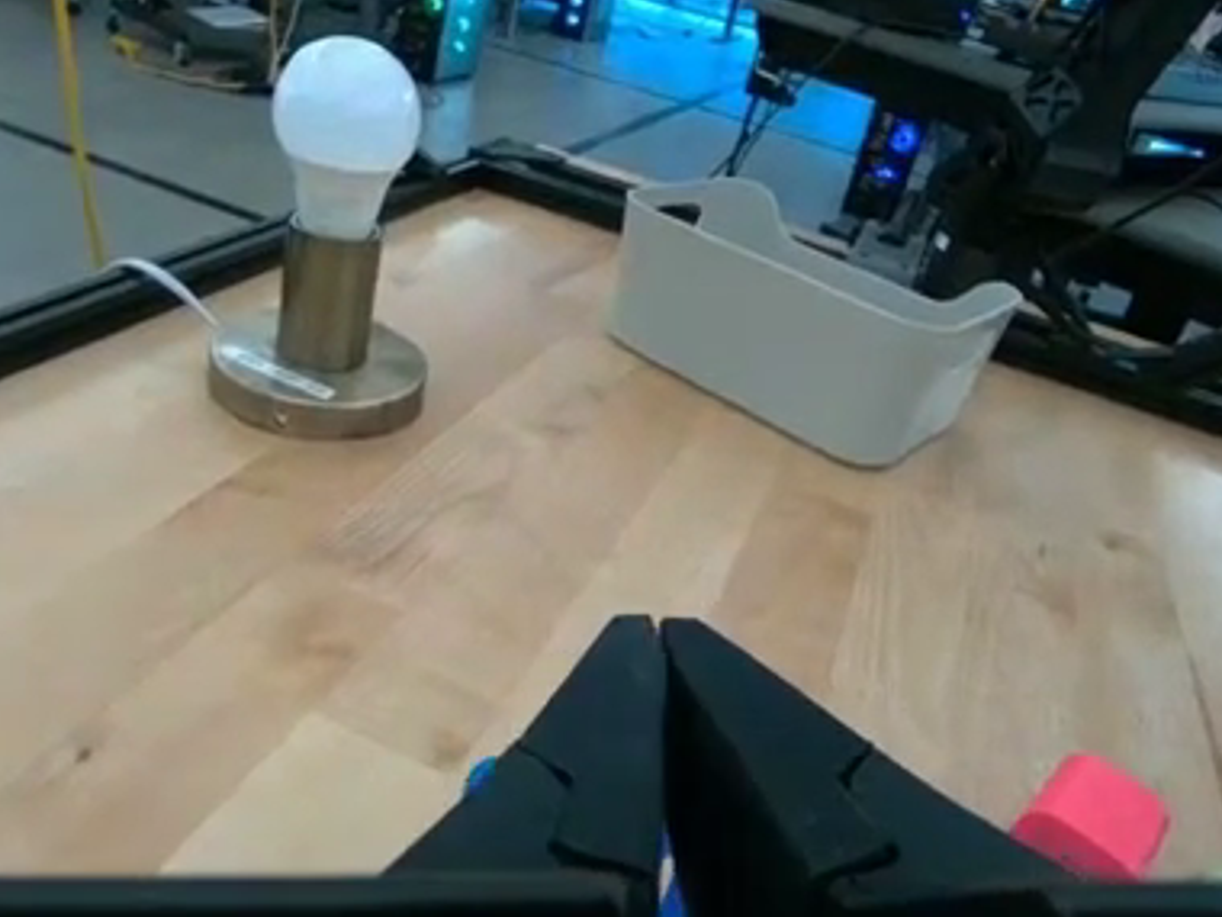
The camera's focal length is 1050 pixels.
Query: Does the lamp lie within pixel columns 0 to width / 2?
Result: yes
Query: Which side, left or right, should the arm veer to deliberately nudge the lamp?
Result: left
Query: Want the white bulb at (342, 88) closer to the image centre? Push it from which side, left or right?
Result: left
